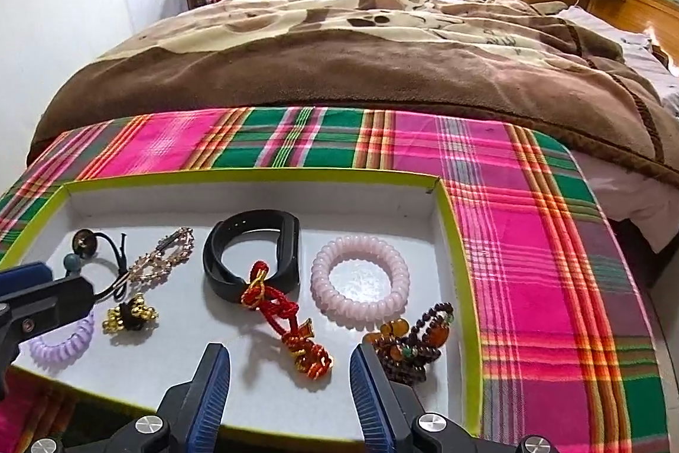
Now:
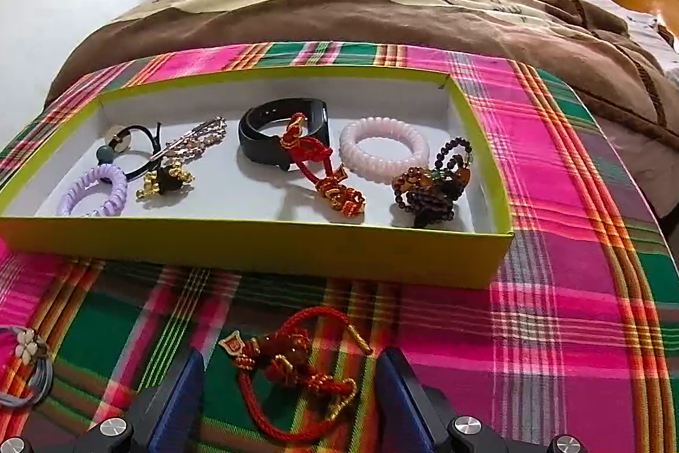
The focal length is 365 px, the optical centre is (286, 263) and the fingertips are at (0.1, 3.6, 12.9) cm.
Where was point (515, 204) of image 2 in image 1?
[497, 344]
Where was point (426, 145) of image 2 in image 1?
[407, 276]
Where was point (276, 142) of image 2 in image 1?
[238, 296]
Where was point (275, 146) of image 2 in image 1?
[238, 298]
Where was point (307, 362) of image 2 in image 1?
out of view
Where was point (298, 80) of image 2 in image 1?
[271, 184]
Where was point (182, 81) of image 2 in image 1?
[150, 178]
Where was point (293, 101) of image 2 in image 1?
[264, 214]
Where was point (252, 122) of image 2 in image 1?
[218, 244]
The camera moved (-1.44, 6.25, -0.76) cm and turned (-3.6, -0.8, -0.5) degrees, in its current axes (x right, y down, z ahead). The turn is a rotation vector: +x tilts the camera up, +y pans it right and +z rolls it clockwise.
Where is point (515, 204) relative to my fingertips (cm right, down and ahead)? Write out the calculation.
Same point in image 1: (497, 344)
Lens distortion: too large to triangulate
Depth ≈ 16.3 cm
Right of the camera ≈ 12.1 cm
Down from the camera ≈ -3.1 cm
Offset = (right, down, depth) − fingertips = (12.1, -3.1, 16.3) − (0.1, 3.6, 12.9) = (12.0, -6.7, 3.4) cm
Between the fingers? no
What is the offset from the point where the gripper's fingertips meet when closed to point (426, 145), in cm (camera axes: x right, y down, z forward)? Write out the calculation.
Same point in image 1: (407, 276)
Lens distortion: too large to triangulate
Depth ≈ 18.6 cm
Right of the camera ≈ 7.9 cm
Down from the camera ≈ -6.6 cm
Offset = (right, down, depth) − fingertips = (7.9, -6.6, 18.6) − (0.1, 3.6, 12.9) = (7.8, -10.2, 5.7) cm
Between the fingers? no
